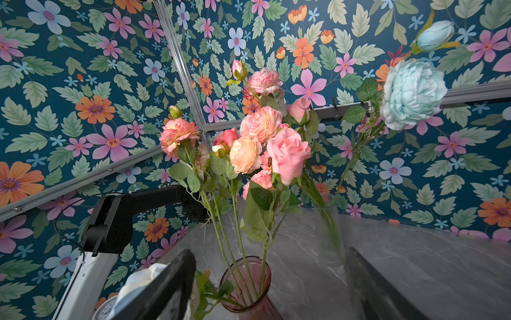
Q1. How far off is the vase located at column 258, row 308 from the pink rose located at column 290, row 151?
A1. roughly 258 millimeters

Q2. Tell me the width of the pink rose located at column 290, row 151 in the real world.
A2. roughly 49 millimeters

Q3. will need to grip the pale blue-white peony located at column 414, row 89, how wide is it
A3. roughly 67 millimeters

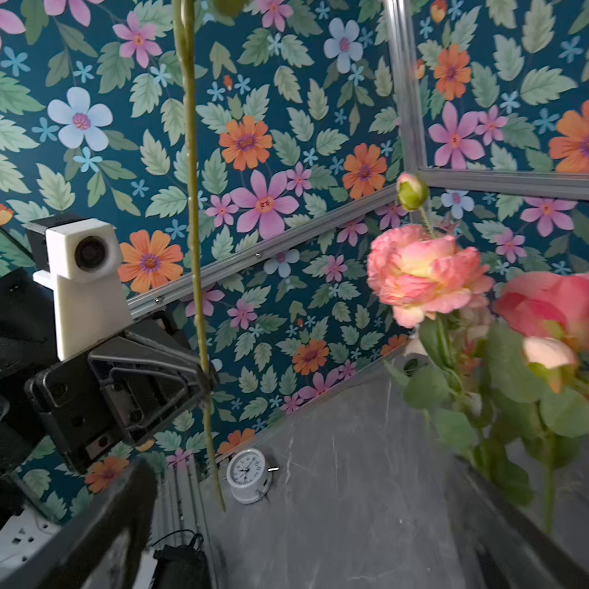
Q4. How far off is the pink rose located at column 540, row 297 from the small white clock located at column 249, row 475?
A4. roughly 592 millimeters

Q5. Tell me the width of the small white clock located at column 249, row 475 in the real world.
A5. roughly 81 millimeters

